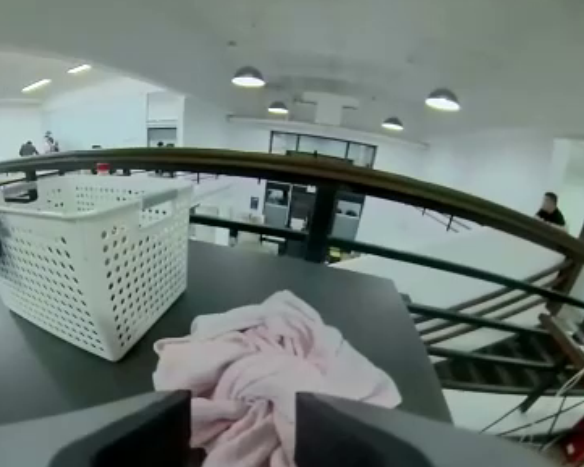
<question>Tell me the distance between the camera and the point at (x=128, y=275). Measure in metres.</question>
<answer>Approx. 0.254 m.</answer>
<question>Tell me the distance between the camera and the point at (x=94, y=185). Measure in metres.</question>
<answer>Approx. 0.409 m.</answer>
<question>Tell me the distance between the camera and the point at (x=414, y=348). Measure in metres.</question>
<answer>Approx. 0.398 m.</answer>
<question>Tell me the distance between the camera and the point at (x=93, y=293). Measure in metres.</question>
<answer>Approx. 0.200 m.</answer>
<question>Tell me the distance between the camera and the point at (x=327, y=314). Measure in metres.</question>
<answer>Approx. 0.454 m.</answer>
